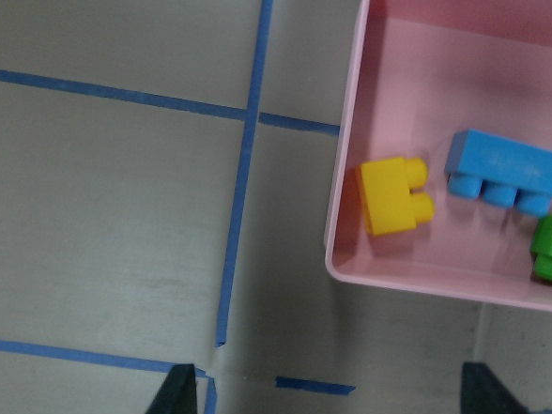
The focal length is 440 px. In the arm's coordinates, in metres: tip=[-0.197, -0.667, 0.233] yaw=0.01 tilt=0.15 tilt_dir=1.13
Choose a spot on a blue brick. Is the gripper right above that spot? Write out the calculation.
Blue brick: pixel (516, 173)
Where the gripper would land: (295, 281)
Offset right in the image ≈ 0.187 m
Offset up in the image ≈ 0.093 m
Image right, in the arm's axes = (cos(yaw), sin(yaw)) = (cos(0.01), sin(0.01)) = (1.000, 0.010)
Image up, in the arm's axes = (-sin(yaw), cos(yaw)) = (-0.010, 1.000)
Move = offset right · image right + offset up · image up = 0.187 · (1.000, 0.010) + 0.093 · (-0.010, 1.000) = (0.186, 0.095) m
New position = tip + move = (-0.197, -0.667) + (0.186, 0.095) = (-0.011, -0.572) m
Length of the move = √(0.186² + 0.095²) = 0.209 m
Lined up (within 0.02 m)? 0.209 ≥ 0.02, so no
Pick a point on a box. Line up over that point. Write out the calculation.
Box: pixel (450, 59)
Where the gripper would land: (295, 281)
Offset right in the image ≈ 0.144 m
Offset up in the image ≈ 0.202 m
Image right, in the arm's axes = (cos(yaw), sin(yaw)) = (cos(0.01), sin(0.01)) = (1.000, 0.010)
Image up, in the arm's axes = (-sin(yaw), cos(yaw)) = (-0.010, 1.000)
Move = offset right · image right + offset up · image up = 0.144 · (1.000, 0.010) + 0.202 · (-0.010, 1.000) = (0.142, 0.203) m
New position = tip + move = (-0.197, -0.667) + (0.142, 0.203) = (-0.055, -0.464) m
Length of the move = √(0.142² + 0.203²) = 0.248 m
Lined up already (within 0.02 m)? 0.248 ≥ 0.02, so no
